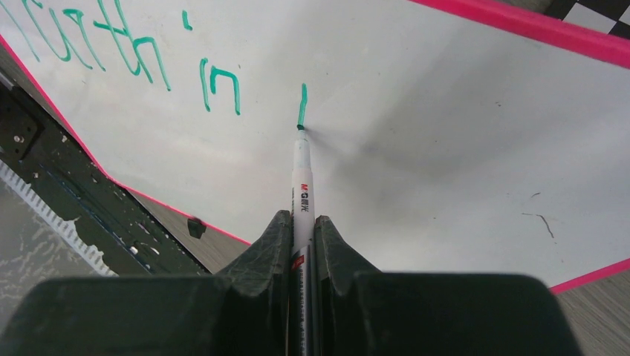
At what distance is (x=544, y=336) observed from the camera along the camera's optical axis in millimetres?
31

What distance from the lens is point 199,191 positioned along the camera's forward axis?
1.013 ft

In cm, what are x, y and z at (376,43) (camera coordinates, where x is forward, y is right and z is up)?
(12.3, 2.5, 5.4)

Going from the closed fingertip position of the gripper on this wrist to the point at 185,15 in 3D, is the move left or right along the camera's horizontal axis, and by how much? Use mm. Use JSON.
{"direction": "left", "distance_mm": 56}

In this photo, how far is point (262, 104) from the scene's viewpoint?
0.176 m

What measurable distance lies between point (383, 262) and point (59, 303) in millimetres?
240

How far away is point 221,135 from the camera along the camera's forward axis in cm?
21.7

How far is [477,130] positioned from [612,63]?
0.147 feet

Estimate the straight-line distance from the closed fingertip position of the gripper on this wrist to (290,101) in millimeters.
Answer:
62

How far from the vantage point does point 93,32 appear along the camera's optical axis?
18.6 centimetres

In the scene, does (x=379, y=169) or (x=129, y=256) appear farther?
(x=129, y=256)

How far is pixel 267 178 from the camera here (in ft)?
0.776

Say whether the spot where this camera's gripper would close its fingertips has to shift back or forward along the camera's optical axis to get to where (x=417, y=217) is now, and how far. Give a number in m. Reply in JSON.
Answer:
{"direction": "forward", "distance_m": 0.048}

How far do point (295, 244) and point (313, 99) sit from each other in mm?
77

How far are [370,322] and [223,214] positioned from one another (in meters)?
0.310

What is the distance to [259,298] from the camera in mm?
49

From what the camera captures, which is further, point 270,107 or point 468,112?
point 270,107

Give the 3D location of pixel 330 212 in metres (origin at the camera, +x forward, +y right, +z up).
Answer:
(0.230, 0.014, -0.022)

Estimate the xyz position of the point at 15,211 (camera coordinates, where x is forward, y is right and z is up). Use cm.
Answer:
(47.0, -43.6, -4.4)

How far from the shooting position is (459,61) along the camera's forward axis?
0.116 metres

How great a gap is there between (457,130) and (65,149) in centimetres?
49.8

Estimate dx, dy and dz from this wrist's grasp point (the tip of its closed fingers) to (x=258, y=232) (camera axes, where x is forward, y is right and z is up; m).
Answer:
(0.175, -0.050, -0.033)

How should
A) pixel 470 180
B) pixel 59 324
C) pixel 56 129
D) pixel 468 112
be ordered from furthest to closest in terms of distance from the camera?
pixel 56 129
pixel 470 180
pixel 468 112
pixel 59 324

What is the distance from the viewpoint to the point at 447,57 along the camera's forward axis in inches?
4.58

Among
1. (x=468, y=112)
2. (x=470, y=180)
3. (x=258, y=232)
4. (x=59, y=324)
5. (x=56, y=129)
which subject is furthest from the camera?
(x=56, y=129)

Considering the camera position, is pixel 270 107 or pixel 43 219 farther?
pixel 43 219

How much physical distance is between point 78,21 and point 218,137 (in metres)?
0.101
